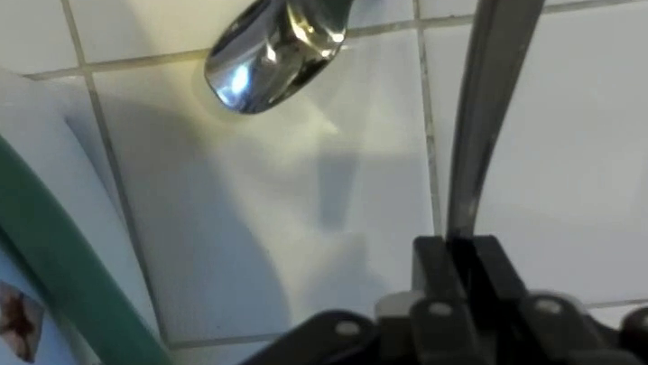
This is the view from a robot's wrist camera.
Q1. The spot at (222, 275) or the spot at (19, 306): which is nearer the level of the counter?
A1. spot at (222, 275)

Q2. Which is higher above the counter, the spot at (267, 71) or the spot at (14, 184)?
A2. spot at (14, 184)

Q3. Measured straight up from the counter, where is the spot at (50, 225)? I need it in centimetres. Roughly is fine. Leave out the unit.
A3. 9

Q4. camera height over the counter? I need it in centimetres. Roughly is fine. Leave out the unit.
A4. 22

